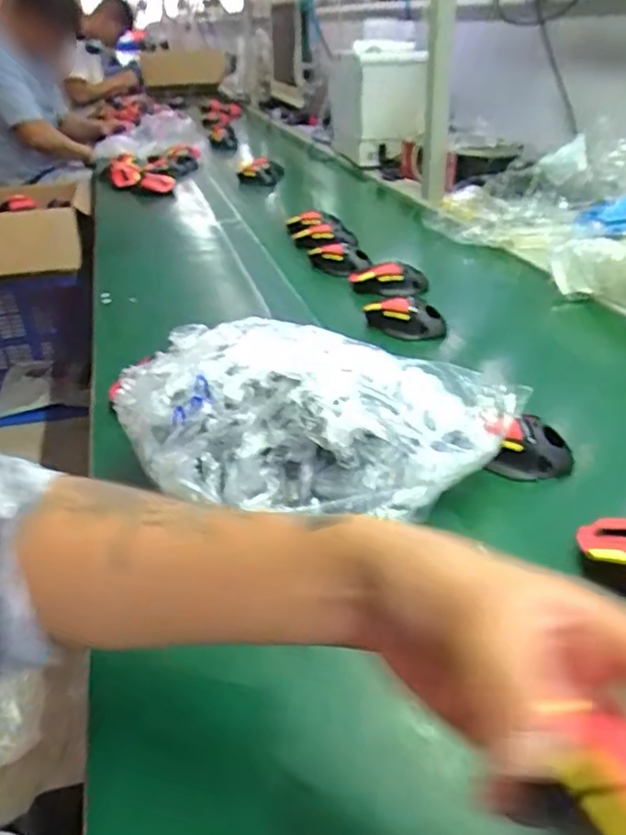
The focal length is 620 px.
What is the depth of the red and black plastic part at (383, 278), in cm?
95.7
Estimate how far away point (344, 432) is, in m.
0.51
